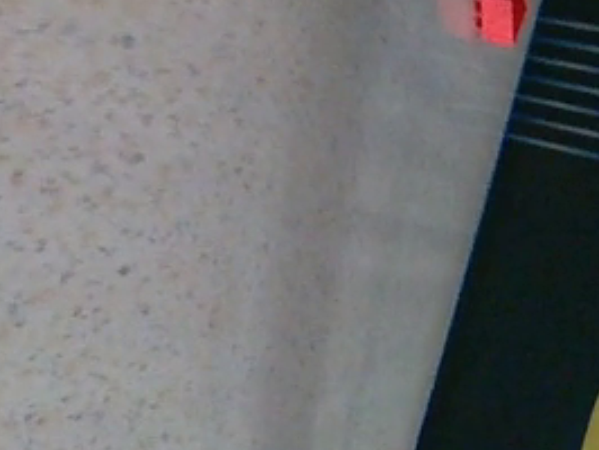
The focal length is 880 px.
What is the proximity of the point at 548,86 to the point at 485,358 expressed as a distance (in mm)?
246

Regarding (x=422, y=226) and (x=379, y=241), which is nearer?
(x=379, y=241)

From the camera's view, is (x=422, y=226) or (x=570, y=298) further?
(x=570, y=298)

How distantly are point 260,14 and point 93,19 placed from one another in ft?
0.318

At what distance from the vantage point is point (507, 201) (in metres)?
0.826

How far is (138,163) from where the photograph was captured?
0.260m

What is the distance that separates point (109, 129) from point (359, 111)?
0.205 m

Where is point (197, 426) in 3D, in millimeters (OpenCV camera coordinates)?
(-41, 79, 358)

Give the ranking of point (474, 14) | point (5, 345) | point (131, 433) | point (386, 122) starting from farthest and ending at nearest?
point (474, 14)
point (386, 122)
point (131, 433)
point (5, 345)

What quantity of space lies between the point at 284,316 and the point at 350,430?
18.9 cm

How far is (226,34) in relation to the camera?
0.939ft

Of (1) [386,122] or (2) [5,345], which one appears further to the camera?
(1) [386,122]

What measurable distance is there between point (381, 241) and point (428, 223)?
0.098 metres

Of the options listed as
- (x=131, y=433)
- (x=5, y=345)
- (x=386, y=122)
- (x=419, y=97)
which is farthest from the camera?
(x=419, y=97)

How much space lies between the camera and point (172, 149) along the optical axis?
27.5 cm

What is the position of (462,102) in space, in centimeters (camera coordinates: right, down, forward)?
(10.7, -8.3, 60.9)

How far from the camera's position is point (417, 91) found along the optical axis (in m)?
0.509

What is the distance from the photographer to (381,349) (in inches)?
23.35

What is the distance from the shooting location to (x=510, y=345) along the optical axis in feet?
2.695

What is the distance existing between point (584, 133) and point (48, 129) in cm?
66.9

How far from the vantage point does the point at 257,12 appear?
302 millimetres

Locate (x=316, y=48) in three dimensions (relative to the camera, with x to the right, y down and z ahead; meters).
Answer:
(0.007, -0.072, 0.357)

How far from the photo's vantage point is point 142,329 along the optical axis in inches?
11.55
